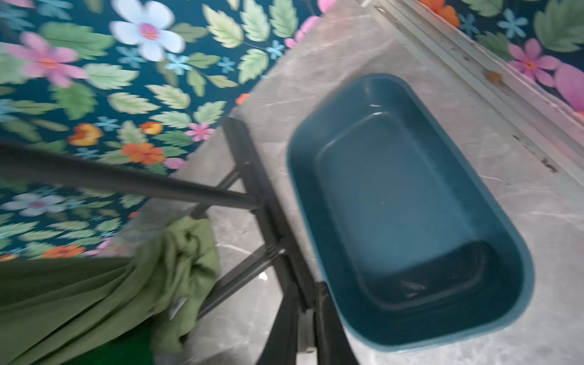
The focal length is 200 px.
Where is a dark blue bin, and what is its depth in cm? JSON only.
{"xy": [424, 259], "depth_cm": 22.3}
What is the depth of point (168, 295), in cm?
37.9
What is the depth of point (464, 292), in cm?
20.0
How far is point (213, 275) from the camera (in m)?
0.38
